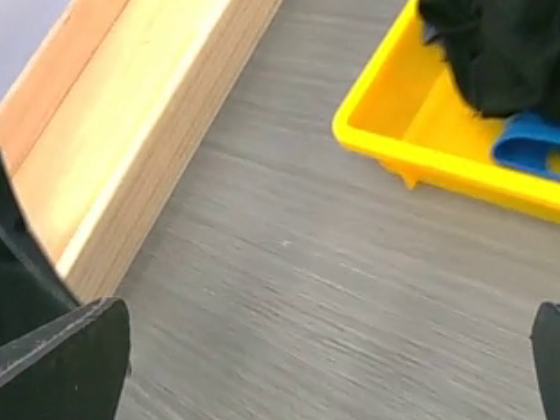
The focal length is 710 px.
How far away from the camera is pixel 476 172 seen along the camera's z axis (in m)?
0.40

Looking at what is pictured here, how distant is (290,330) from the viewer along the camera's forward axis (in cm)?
48.2

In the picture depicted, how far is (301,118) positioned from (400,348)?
0.23m

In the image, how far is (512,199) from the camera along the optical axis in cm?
42.1

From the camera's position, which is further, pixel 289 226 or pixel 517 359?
pixel 289 226

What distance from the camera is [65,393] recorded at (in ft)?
0.40

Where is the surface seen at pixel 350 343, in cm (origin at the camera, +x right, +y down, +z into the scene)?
(4.6, 8.6, 45.3)

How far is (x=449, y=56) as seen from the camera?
45.5 cm

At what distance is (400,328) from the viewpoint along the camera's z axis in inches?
17.31

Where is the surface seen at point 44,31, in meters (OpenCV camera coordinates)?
(-0.279, -0.211, 0.871)

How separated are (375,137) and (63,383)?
351 mm

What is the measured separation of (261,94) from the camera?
24.62 inches

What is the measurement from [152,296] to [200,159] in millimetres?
129

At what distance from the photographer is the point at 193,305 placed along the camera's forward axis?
0.54 metres

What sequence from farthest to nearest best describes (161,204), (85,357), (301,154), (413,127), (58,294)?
(161,204)
(301,154)
(413,127)
(58,294)
(85,357)

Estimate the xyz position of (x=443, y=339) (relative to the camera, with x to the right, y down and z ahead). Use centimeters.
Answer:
(10.0, 7.9, 42.0)

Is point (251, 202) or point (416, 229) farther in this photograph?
point (251, 202)

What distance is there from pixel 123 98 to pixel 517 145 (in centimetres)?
42.8

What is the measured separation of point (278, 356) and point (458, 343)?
4.94 inches

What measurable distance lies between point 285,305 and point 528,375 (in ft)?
0.58

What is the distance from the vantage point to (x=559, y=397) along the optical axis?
0.13m

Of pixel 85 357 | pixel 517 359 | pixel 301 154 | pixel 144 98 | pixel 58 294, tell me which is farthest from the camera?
pixel 144 98

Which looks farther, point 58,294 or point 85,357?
point 58,294
